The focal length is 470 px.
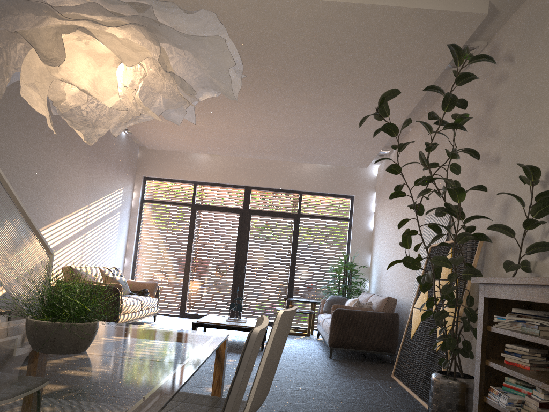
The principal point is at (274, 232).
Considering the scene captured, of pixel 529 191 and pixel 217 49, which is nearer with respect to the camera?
pixel 217 49

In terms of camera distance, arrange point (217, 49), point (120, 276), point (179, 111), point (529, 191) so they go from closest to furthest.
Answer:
point (217, 49) → point (179, 111) → point (529, 191) → point (120, 276)

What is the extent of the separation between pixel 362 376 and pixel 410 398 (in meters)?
0.89

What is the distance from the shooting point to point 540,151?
11.6ft

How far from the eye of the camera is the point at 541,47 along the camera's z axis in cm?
366

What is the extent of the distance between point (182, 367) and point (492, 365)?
2.39m

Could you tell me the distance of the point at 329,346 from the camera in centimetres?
651

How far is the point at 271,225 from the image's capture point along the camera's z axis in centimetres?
1021

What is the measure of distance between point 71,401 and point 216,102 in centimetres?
612

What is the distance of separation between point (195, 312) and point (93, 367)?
8.78 meters

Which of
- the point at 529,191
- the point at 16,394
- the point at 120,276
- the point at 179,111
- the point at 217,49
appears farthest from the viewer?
the point at 120,276

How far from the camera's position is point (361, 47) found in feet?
15.8

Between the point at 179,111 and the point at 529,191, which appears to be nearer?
the point at 179,111

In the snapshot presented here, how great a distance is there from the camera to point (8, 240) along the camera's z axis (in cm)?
406

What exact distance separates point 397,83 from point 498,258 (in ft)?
8.32

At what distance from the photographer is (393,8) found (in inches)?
161

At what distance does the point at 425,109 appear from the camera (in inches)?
261

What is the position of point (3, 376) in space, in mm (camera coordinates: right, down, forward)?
(-704, 376, 1233)

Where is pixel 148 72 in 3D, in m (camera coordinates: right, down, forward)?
(-0.49, -0.62, 1.85)

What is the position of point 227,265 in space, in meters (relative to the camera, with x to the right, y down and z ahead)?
(-1.00, 0.71, 10.14)

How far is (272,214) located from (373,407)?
21.0 feet

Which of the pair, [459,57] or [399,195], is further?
[399,195]

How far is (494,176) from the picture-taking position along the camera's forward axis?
14.1 ft
